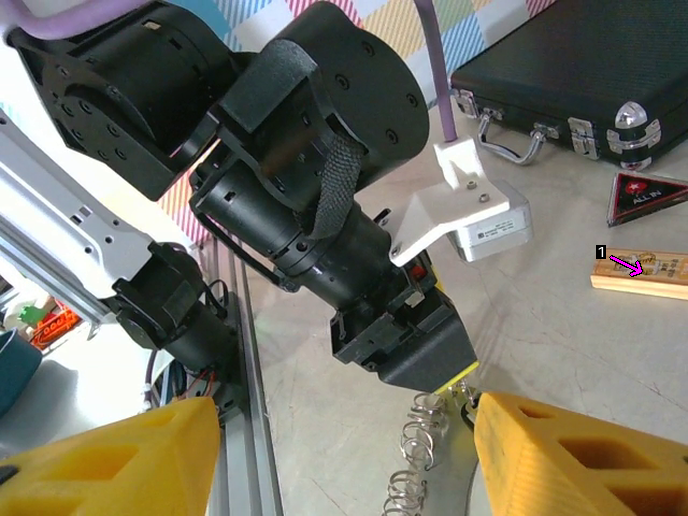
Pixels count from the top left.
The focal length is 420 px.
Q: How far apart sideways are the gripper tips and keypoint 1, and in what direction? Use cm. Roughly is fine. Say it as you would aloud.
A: Right: twenty centimetres.
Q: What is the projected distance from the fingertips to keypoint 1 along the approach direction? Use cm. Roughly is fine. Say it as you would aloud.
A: Nineteen centimetres.
